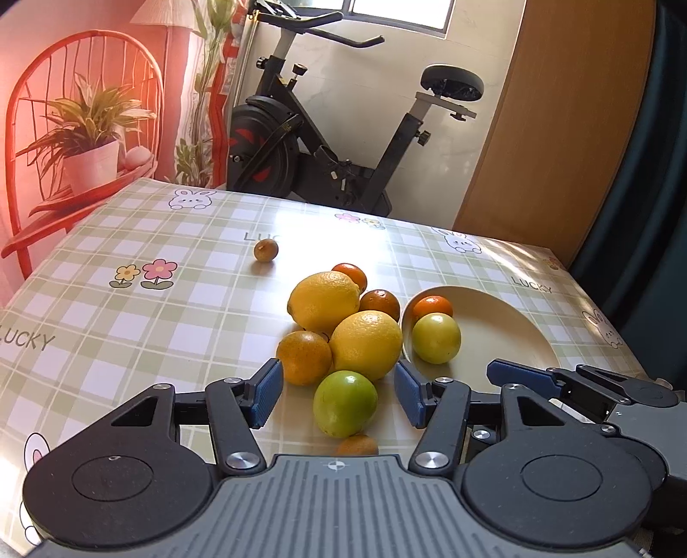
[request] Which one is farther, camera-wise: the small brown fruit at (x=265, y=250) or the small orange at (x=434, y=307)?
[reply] The small brown fruit
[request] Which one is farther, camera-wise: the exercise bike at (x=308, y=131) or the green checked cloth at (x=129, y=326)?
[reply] The exercise bike
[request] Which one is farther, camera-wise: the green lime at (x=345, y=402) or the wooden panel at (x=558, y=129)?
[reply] The wooden panel
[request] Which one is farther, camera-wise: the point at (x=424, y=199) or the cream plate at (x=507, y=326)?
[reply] The point at (x=424, y=199)
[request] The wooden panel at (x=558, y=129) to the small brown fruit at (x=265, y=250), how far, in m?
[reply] 0.636m
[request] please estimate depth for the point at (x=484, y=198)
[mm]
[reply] 655mm
